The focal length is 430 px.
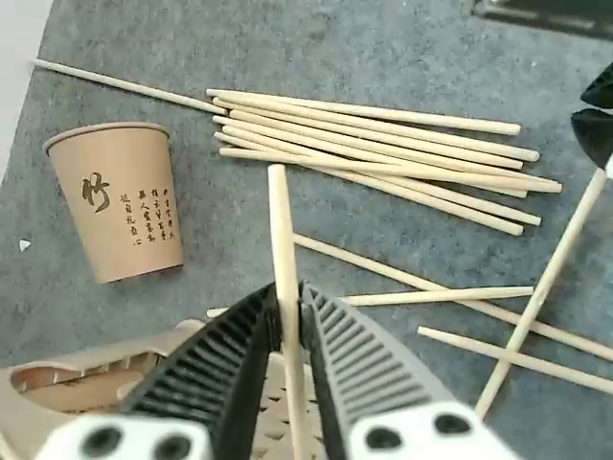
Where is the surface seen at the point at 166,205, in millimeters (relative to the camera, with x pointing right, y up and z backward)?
(-85, 15, -263)

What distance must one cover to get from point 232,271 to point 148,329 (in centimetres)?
7.7

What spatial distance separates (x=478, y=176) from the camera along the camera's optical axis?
0.22 m

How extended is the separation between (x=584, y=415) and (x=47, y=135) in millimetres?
402

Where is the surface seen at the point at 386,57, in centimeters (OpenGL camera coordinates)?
(4.6, 9.8, -24.8)

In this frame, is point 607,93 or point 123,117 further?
point 123,117

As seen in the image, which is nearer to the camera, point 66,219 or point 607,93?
point 607,93

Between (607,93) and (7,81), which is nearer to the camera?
(607,93)

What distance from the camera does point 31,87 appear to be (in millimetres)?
356

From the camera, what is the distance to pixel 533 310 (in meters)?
0.21

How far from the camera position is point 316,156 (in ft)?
0.84

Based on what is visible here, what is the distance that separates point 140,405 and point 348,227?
18.1cm

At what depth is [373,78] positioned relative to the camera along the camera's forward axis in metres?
0.25

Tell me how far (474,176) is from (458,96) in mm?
46

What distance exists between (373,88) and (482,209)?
9.2cm

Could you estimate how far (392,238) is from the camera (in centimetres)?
24.3

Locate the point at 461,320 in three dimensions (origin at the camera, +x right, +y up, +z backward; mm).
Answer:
(82, -48, -229)

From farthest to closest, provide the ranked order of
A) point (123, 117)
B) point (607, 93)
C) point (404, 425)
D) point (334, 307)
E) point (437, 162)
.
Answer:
1. point (123, 117)
2. point (437, 162)
3. point (607, 93)
4. point (334, 307)
5. point (404, 425)

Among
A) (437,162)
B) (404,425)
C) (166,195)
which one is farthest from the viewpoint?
(166,195)

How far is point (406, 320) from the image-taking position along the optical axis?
0.24 metres

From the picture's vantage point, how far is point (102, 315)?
1.035 ft

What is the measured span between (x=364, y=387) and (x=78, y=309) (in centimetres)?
30.1

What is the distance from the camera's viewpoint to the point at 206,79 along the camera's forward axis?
29.2cm
